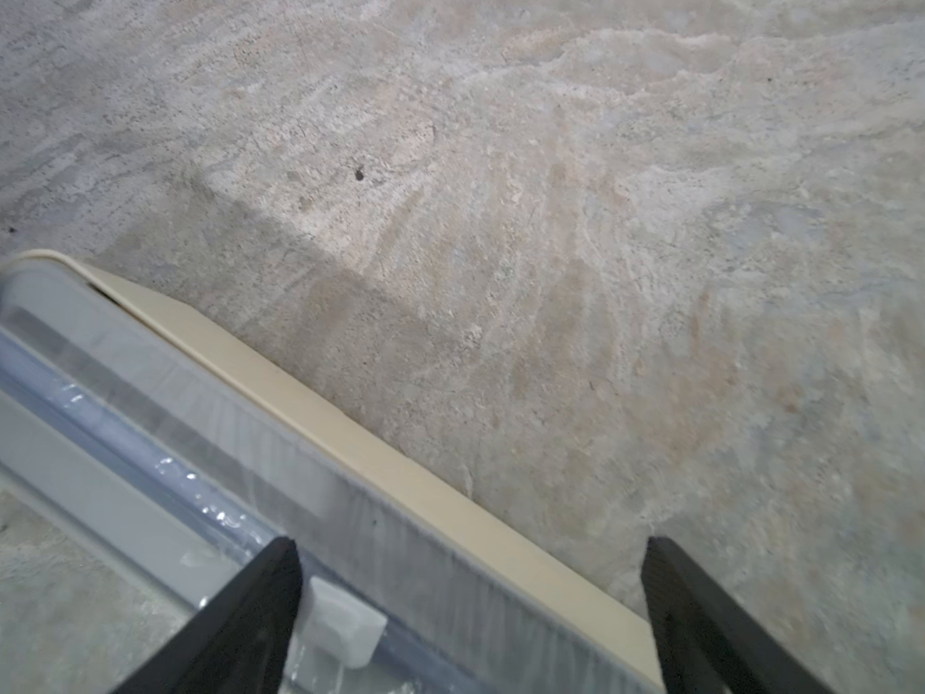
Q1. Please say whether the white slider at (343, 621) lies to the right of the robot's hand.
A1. No.

